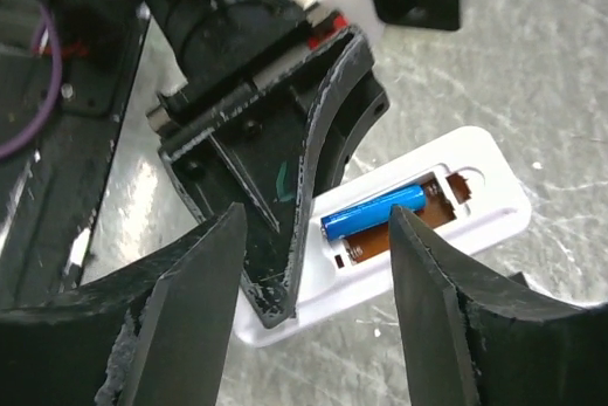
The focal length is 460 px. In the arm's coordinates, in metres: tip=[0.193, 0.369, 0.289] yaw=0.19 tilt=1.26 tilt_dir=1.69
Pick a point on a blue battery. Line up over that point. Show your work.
Blue battery: pixel (371, 213)
Going straight down, the gripper lands at: (298, 241)
Error right in the image ≈ 0.028 m
Error up in the image ≈ 0.011 m
Image right, in the arm's axes = (cos(yaw), sin(yaw)) = (cos(0.19), sin(0.19)) = (0.982, 0.189)
Image up, in the arm's axes = (-sin(yaw), cos(yaw)) = (-0.189, 0.982)
Move = error right × image right + error up × image up = 0.028 × (0.982, 0.189) + 0.011 × (-0.189, 0.982) = (0.025, 0.016) m
Target = tip + move = (0.193, 0.369) + (0.025, 0.016) = (0.218, 0.385) m
Distance to move = √(0.025² + 0.016²) = 0.030 m
Already lined up (within 0.02 m)? 0.030 ≥ 0.02, so no
